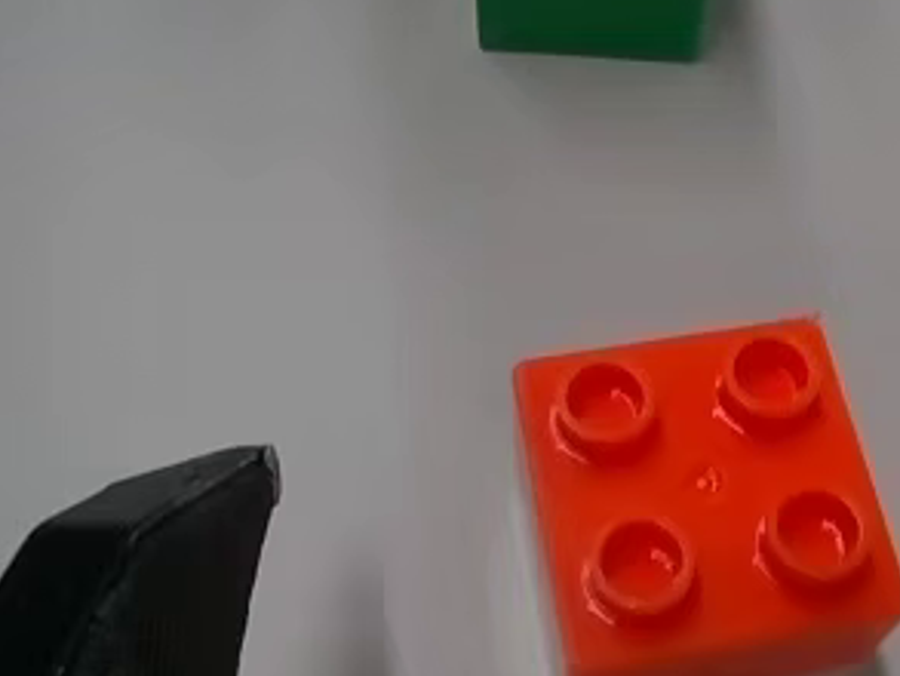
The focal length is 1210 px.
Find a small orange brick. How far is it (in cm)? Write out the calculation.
Pixel: (714, 530)
Edge pixels: (543, 543), (870, 487)
Size in pixels = sqrt((870 - 543)^2 + (543 - 487)^2) = 332 px
True size ≈ 3.1 cm
Depth = focal length * true size / size in pixels = 1210 * 3.1 / 332 = 11.3 cm
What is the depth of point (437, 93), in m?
0.177
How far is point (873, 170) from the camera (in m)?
0.173
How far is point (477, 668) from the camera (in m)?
0.137
